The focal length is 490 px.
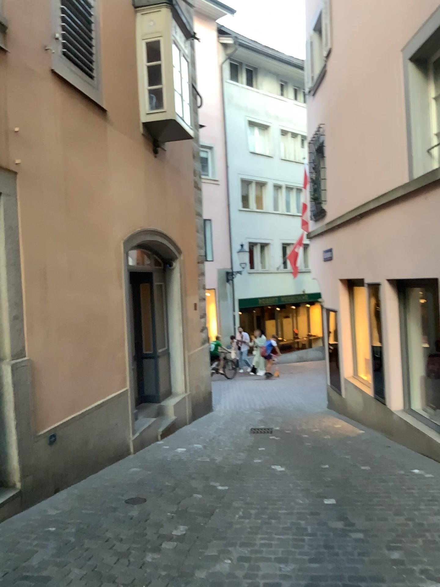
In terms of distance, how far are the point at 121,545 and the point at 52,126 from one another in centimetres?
370

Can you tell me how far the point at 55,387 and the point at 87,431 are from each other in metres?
0.68

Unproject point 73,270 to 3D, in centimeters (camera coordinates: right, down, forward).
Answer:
(-148, -17, 500)

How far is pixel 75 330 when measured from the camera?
4.98 metres

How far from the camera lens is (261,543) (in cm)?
329

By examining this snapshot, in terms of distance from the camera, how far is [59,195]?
4.79 meters

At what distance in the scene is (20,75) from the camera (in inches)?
166

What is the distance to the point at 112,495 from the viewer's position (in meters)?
4.33

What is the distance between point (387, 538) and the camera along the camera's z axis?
3.29 m

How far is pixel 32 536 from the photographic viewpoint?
3436mm

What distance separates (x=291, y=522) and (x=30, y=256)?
3.04 meters

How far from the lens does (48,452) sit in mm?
4379

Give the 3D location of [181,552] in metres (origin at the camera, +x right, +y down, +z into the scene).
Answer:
(-0.25, 1.71, 3.18)

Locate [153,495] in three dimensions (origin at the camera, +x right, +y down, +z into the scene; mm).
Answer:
(-578, 1837, 4340)

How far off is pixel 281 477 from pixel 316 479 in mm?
334

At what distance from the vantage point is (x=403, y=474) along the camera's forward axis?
4.82 m
